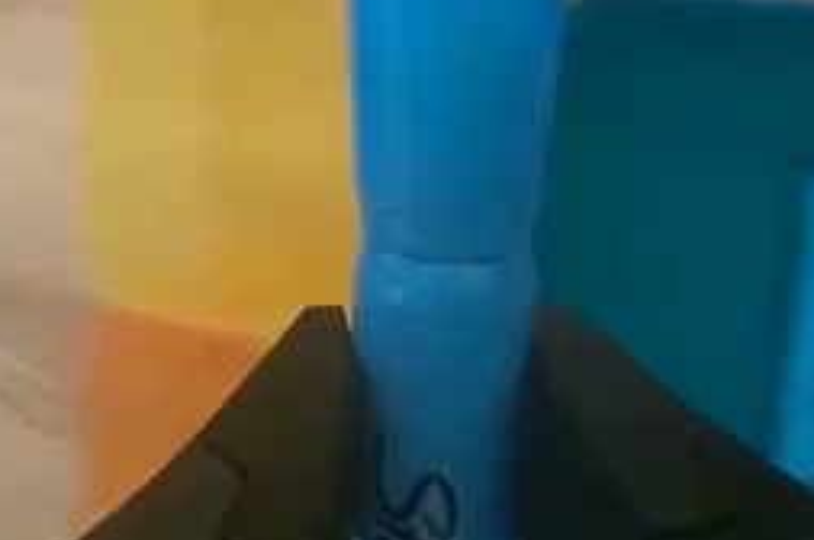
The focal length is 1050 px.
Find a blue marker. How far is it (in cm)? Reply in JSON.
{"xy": [458, 8], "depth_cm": 8.1}
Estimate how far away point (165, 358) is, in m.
0.386
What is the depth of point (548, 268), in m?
0.323
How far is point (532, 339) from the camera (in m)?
0.094
